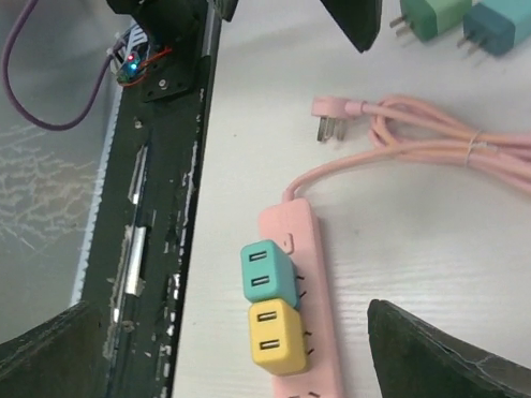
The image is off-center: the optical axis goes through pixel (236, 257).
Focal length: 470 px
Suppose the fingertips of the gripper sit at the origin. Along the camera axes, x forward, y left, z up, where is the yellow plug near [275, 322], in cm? (13.7, -2.5, -2.4)
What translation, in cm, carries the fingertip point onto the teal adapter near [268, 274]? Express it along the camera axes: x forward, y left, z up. (15.0, -2.2, 0.6)
